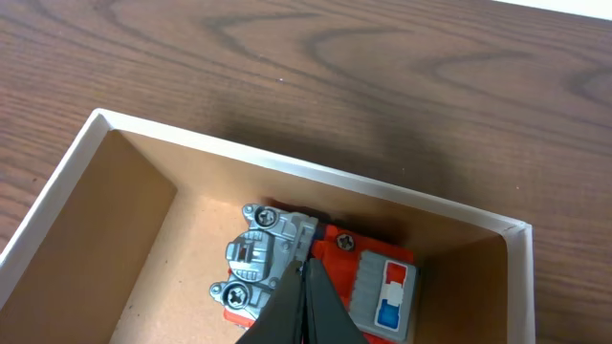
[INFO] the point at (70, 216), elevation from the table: 8.6 centimeters
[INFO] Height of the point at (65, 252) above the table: 7.8 centimeters
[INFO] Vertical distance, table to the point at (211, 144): 9.6 centimeters
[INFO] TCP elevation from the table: 11.5 centimeters
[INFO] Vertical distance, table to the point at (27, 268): 9.2 centimeters
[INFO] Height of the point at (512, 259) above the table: 9.9 centimeters
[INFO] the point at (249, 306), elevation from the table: 6.1 centimeters
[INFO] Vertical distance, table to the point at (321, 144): 0.0 centimeters
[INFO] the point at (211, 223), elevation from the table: 0.0 centimeters
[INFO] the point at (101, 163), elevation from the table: 8.6 centimeters
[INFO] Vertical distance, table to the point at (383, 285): 8.0 centimeters
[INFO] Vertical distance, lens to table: 21.6 centimeters
